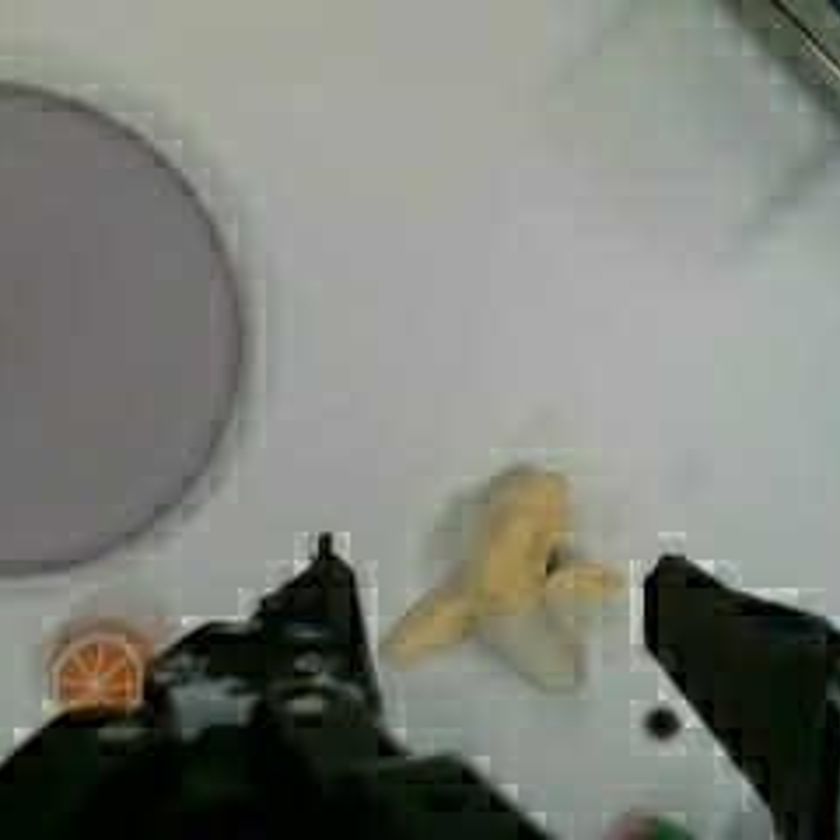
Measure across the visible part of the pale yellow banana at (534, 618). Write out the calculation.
True span ≈ 7.6 cm
Edges: (466, 563), (578, 653)
Span in the image = sqrt((578 - 466)^2 + (653 - 563)^2) = 144 px
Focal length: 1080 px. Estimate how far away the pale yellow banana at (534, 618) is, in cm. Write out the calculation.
Depth = focal length * true span / span in the image = 1080 * 7.6 / 144 = 57.0 cm
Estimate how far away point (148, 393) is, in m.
0.554
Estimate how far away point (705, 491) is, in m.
0.572
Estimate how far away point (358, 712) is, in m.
0.109
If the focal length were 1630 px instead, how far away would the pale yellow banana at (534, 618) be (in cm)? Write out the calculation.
Depth = focal length * true span / span in the image = 1630 * 7.6 / 144 = 86.0 cm
